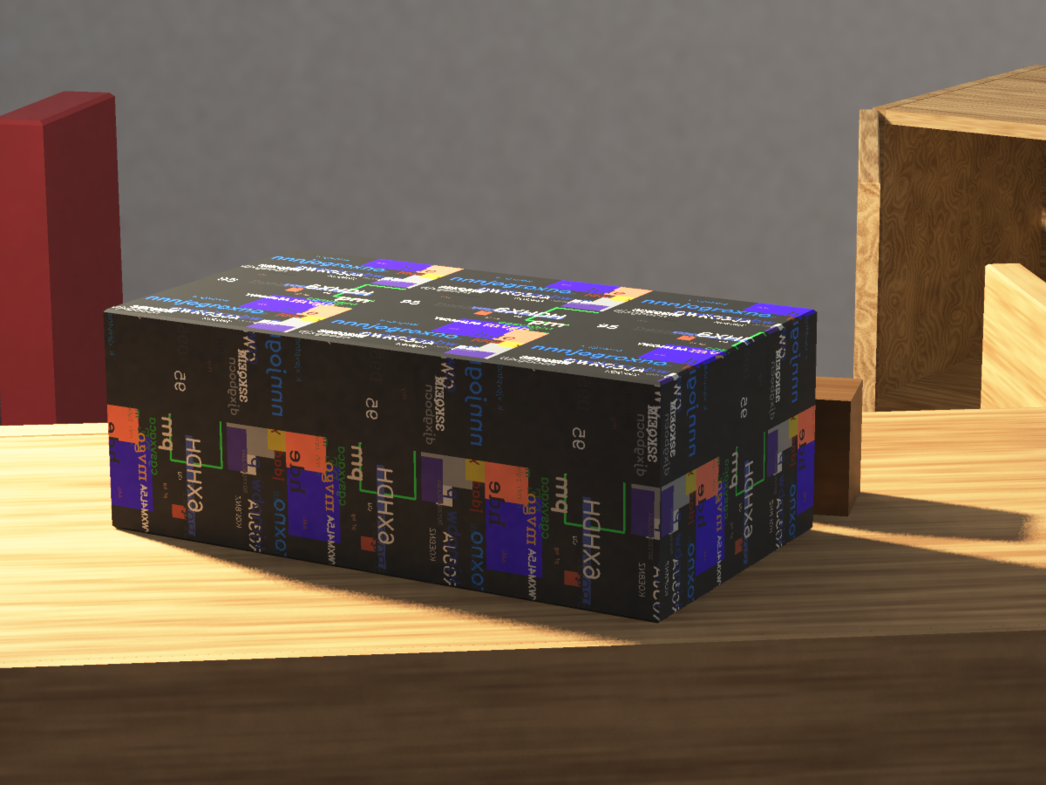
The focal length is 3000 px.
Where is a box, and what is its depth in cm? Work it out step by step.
Location: (465, 427)
Opposite edges: (107, 393), (813, 475)
Size in pixels = √((813 − 107)² + (475 − 393)²) = 711 px
True size ≈ 19.3 cm
Depth = focal length × true size / size in pixels = 3000 × 19.3 / 711 = 81.4 cm
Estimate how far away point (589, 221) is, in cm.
512.3
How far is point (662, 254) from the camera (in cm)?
504.9
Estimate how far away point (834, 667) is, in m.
0.737
